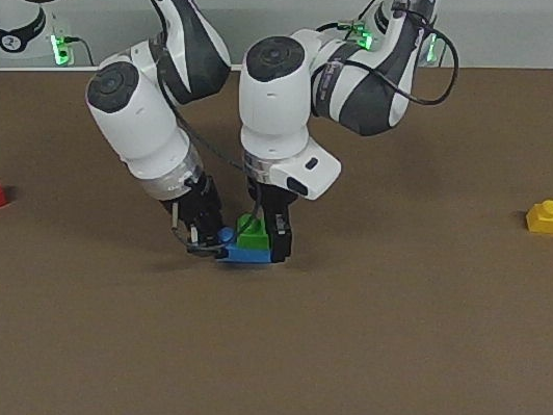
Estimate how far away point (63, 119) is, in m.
1.167
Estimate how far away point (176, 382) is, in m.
0.886
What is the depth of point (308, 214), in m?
1.051
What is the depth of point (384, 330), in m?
0.938
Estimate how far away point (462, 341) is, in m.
0.927
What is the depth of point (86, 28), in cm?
194.8
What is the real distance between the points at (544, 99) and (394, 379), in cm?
65.3
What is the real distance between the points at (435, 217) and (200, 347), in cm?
44.3
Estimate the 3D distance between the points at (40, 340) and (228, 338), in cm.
27.1
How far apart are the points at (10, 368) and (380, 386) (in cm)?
51.8
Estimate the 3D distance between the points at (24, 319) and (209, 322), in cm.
27.2
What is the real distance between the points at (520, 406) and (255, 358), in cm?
36.6
